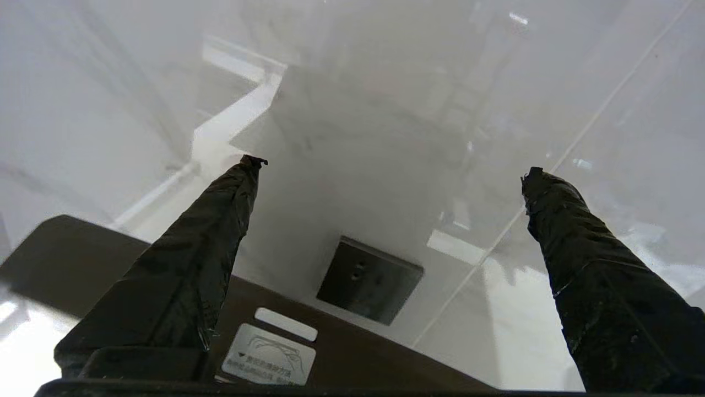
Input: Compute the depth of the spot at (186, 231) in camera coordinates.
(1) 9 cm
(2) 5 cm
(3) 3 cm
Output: 1
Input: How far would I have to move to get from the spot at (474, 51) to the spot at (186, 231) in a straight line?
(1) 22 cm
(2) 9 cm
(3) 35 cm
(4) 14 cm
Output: 1
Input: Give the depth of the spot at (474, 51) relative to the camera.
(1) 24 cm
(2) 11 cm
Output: 1
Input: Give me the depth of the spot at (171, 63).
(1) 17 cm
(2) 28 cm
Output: 2
